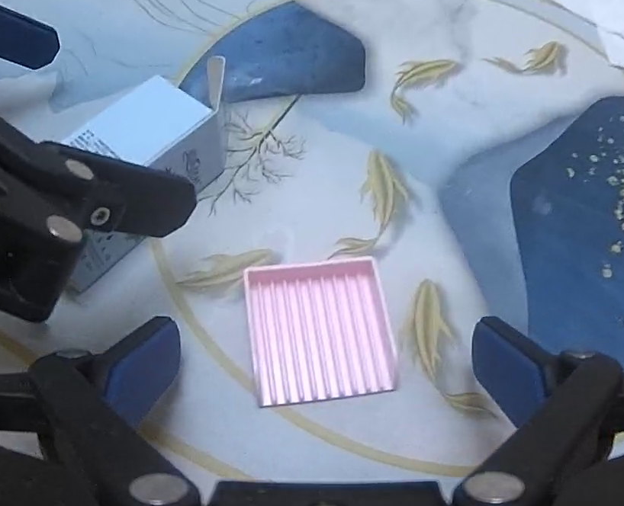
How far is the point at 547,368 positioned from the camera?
97mm

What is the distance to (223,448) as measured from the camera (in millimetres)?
158

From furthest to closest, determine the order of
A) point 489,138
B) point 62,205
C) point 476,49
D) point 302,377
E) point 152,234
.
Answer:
point 476,49, point 489,138, point 302,377, point 152,234, point 62,205

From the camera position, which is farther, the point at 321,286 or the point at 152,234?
the point at 321,286

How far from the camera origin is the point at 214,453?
6.18 inches

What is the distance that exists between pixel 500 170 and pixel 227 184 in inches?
4.24

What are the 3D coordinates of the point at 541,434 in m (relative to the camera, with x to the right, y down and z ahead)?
(0.030, 0.025, 0.068)

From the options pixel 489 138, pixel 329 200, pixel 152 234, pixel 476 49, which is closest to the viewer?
pixel 152 234

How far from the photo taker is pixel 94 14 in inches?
10.07

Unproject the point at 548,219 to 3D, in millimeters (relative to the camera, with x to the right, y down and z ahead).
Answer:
(92, -12, 207)

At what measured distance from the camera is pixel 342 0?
0.891 ft

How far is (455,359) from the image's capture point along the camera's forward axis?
0.580ft

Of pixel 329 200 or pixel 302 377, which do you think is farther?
pixel 329 200

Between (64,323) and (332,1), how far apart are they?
0.662 ft

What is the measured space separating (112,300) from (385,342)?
0.089m

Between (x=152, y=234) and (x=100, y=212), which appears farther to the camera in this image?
(x=152, y=234)

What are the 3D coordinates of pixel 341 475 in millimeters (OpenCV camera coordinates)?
(8, 65, 156)

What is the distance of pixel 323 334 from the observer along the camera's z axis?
0.176 metres

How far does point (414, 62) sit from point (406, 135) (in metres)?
0.048

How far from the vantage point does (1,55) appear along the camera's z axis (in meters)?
0.188

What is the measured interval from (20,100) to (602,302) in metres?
0.254

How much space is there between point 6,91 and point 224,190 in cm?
12.1

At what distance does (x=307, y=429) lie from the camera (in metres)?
0.163
